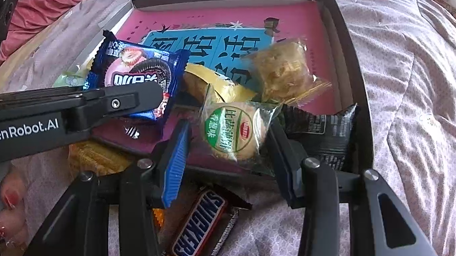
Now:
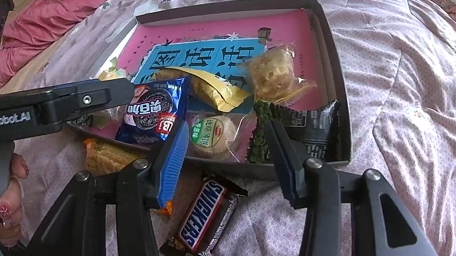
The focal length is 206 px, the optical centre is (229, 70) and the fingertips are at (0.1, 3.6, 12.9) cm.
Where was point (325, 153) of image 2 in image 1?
[343, 164]
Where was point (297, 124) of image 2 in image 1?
[315, 131]
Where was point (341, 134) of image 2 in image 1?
[360, 142]
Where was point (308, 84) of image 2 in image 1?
[322, 83]
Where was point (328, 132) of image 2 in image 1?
[348, 141]
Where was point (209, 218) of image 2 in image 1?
[207, 234]
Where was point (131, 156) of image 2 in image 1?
[117, 157]
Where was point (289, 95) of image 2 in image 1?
[302, 94]
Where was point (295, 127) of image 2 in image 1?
[312, 134]
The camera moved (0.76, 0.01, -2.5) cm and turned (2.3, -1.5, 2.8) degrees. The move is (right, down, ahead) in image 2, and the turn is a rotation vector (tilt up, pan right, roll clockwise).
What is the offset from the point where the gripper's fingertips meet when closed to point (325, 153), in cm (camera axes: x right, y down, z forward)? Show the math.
Match in image 1: (343, 164)
Lens distortion: too large to triangulate
Estimated depth ≈ 11.8 cm
Right of the camera ≈ 6.4 cm
Down from the camera ≈ 5.5 cm
Offset = (right, down, depth) - fingertips = (6.4, 5.5, 11.8) - (0.1, 3.6, 12.9) = (6.3, 1.9, -1.1) cm
Would closing now pinch that exact spot? no
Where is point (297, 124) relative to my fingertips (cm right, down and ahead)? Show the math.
Match in image 1: (315, 131)
Lens distortion: too large to triangulate
Estimated depth ≈ 12.8 cm
Right of the camera ≈ 4.5 cm
Down from the camera ≈ 3.6 cm
Offset = (right, down, depth) - fingertips = (4.5, 3.6, 12.8) - (0.1, 3.6, 12.9) = (4.4, 0.0, -0.1) cm
Would closing now pinch that exact spot? maybe
